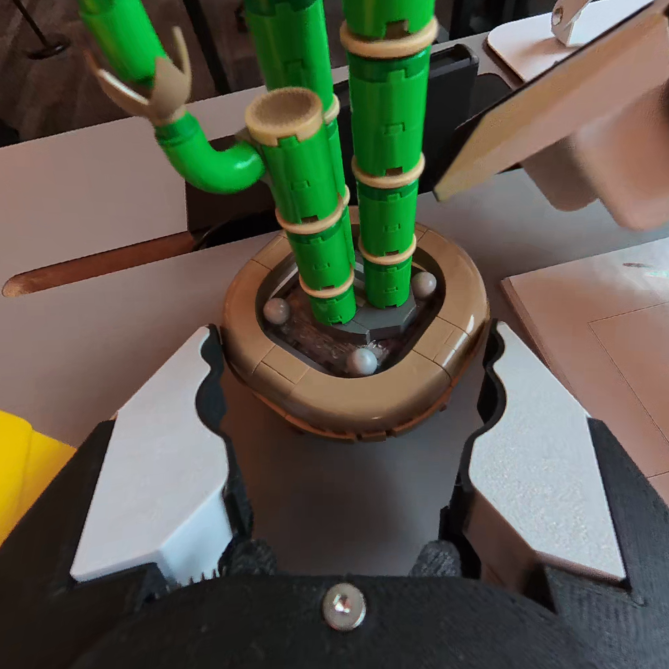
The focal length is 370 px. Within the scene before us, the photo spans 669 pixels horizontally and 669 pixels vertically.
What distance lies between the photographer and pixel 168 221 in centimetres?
25.5

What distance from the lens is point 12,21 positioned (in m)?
2.595

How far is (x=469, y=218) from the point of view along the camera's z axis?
220 mm

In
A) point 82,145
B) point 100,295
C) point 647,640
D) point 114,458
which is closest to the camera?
point 647,640

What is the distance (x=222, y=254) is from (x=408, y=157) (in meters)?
0.171

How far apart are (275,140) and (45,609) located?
0.087 metres

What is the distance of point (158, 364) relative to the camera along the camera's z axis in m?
0.196

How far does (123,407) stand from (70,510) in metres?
0.028

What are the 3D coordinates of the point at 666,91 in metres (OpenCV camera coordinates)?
(0.095, -0.069, 0.102)

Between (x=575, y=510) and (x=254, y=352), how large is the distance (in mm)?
101

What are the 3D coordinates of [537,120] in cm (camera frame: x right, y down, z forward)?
(5.7, -6.0, 10.2)

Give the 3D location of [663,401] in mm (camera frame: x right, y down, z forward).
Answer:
(142, 29, 149)

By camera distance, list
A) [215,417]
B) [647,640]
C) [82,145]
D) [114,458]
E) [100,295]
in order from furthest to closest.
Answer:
[82,145] > [100,295] > [215,417] > [114,458] > [647,640]

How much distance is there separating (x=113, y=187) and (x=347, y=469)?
267 mm

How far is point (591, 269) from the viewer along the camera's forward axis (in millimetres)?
189

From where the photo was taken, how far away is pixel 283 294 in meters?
0.150

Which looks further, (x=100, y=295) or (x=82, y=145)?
(x=82, y=145)

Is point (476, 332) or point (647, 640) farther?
point (476, 332)

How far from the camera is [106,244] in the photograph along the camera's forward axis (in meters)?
0.250

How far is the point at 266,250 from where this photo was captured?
0.155m

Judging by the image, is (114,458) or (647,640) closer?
(647,640)

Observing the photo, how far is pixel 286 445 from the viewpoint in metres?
0.164

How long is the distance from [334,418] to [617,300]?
0.162m
